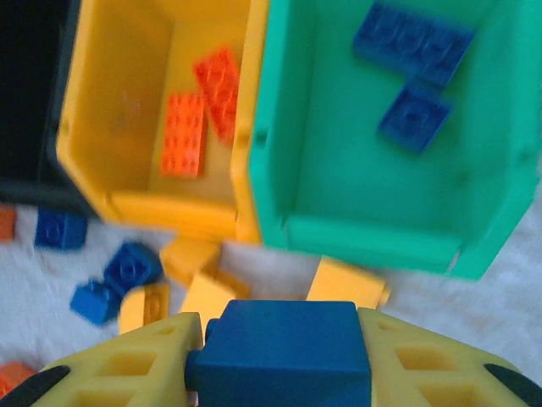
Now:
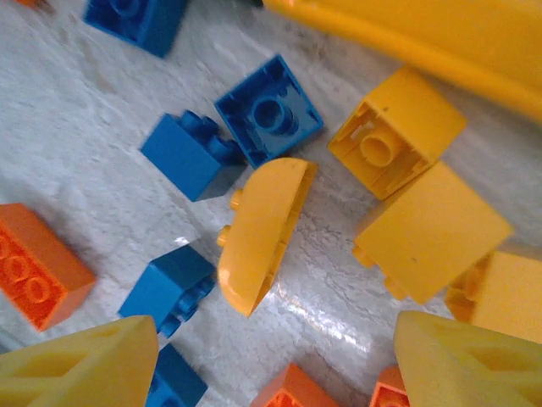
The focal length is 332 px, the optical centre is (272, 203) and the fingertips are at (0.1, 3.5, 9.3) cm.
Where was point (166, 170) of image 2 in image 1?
[83, 314]
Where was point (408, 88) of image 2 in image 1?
[184, 244]
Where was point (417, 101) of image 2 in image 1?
[188, 249]
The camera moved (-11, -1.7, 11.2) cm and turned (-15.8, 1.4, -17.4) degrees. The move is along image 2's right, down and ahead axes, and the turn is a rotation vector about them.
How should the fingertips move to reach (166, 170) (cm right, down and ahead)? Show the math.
In image 1: (83, 314)
Lens distortion: small
Without the rotation = (83, 314) rotated by (15.8, -1.4, 17.4) degrees = (67, 160)
Disparity in x = 67 - 166 = -99 px
Pixels from centre = 67 - 272 = -205 px
Depth = (focal length * move right - pixels from centre * move ahead) / disparity = (332 * (-11) - (-205) * 11.2) / (-99) = (-3652 - (-2296)) / (-99) = -1356 / (-99) = 13.7 cm
Right of the camera = (x - centre x) * depth / focal length = (166 - 272) * 13.7 / 332 = -4.4 cm
Down from the camera = (y - centre y) * depth / focal length = (170 - 203) * 13.7 / 332 = -1.4 cm
From the fingertips = (right, down, depth) - fingertips = (-4.4, -1.4, 13.7) - (0.1, 3.5, 9.3) = (-4.5, -4.9, 4.4) cm
Would closing now pinch that exact spot? no
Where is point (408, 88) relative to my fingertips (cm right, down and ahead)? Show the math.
In image 1: (184, 244)
Lens distortion: small
Without the rotation = (184, 244) rotated by (15.8, -1.4, 17.4) degrees = (180, 123)
Disparity in x = 180 - 408 = -228 px
Pixels from centre = 180 - 272 = -92 px
Depth = (focal length * move right - pixels from centre * move ahead) / disparity = (332 * (-11) - (-92) * 11.2) / (-228) = (-3652 - (-1030.4)) / (-228) = -2621.6 / (-228) = 11.5 cm
Right of the camera = (x - centre x) * depth / focal length = (408 - 272) * 11.5 / 332 = 4.7 cm
Down from the camera = (y - centre y) * depth / focal length = (88 - 203) * 11.5 / 332 = -4.0 cm
From the fingertips = (right, down, depth) - fingertips = (4.7, -4.0, 11.5) - (0.1, 3.5, 9.3) = (4.6, -7.5, 2.2) cm
Would closing now pinch that exact spot? no
